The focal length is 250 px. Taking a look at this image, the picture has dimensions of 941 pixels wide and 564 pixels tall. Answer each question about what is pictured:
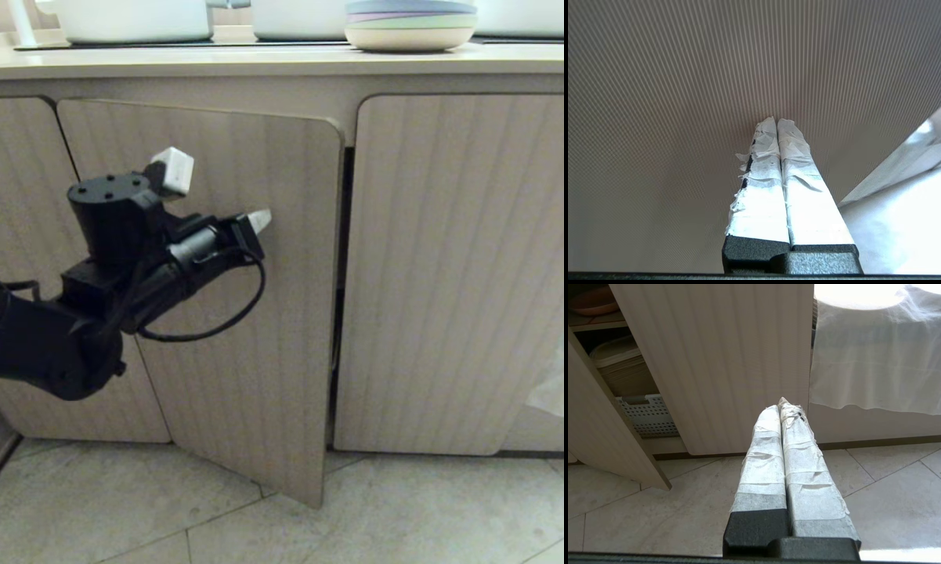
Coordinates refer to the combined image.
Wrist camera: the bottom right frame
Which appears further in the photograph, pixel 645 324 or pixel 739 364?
pixel 739 364

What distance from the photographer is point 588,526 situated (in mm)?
797

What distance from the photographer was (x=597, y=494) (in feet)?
2.86

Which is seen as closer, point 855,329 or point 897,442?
point 855,329

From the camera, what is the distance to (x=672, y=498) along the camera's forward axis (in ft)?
2.73

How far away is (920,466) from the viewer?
2.612ft

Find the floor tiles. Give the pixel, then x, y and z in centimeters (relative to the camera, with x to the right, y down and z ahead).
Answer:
(898, 486), at (44.6, 19.3, 75.7)

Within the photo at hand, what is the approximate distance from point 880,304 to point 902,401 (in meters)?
0.28

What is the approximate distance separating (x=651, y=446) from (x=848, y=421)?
2.231 feet

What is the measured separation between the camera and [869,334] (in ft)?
1.89

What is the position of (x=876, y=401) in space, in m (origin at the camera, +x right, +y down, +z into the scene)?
(0.348, -0.064, 0.698)

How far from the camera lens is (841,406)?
2.324ft

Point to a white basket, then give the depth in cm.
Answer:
[647, 414], 85.5 cm

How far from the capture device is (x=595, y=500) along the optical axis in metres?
0.86

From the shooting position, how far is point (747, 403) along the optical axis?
0.72 meters

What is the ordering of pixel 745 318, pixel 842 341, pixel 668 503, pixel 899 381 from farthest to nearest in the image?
pixel 668 503 → pixel 899 381 → pixel 842 341 → pixel 745 318

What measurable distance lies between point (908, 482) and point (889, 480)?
0.06 metres

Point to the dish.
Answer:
(593, 301)

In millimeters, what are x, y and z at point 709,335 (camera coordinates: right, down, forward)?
(-103, -202, 572)

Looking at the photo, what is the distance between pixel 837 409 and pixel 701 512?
0.52 meters
